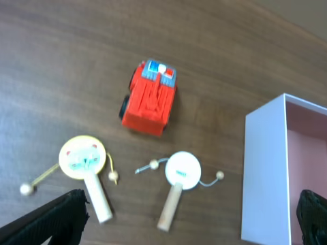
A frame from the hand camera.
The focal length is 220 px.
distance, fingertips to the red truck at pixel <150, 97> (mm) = 169
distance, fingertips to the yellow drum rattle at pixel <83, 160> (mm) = 205
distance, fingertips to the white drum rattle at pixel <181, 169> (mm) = 203
